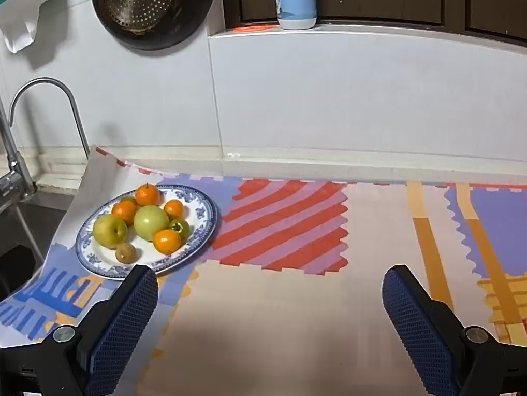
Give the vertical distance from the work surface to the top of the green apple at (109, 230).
Its top is 0.047 metres up.

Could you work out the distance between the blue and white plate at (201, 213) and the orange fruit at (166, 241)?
Around 0.089 metres, point to point.

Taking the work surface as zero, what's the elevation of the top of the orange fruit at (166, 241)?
Its top is 0.030 metres up.

